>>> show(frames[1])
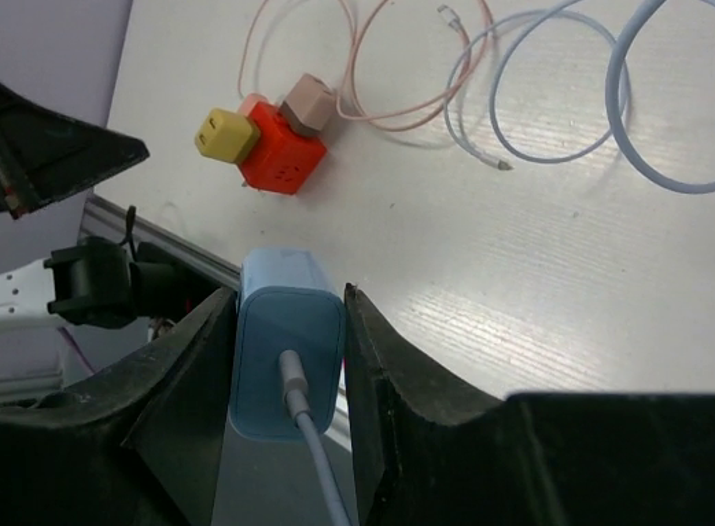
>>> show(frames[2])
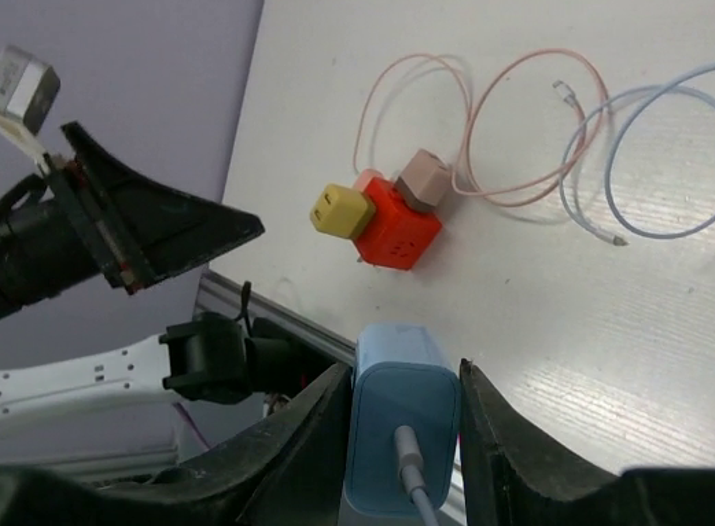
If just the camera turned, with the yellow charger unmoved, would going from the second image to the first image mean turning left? no
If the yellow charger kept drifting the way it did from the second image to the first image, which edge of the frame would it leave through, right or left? left
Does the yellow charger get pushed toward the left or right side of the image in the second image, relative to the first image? right
